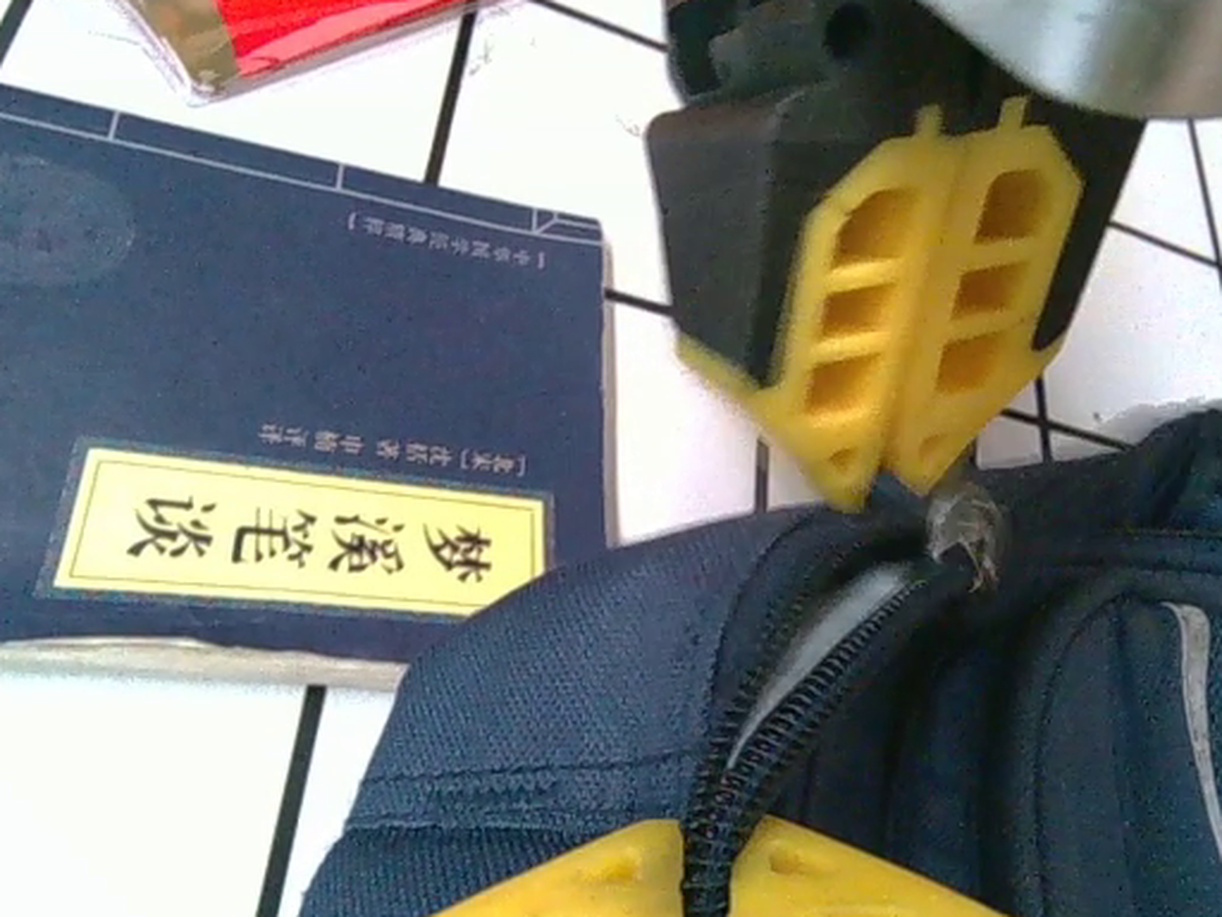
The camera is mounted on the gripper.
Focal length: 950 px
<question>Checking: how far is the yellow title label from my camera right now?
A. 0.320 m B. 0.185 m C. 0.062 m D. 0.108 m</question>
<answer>B</answer>
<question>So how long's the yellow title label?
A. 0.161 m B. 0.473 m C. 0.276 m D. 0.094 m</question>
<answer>D</answer>
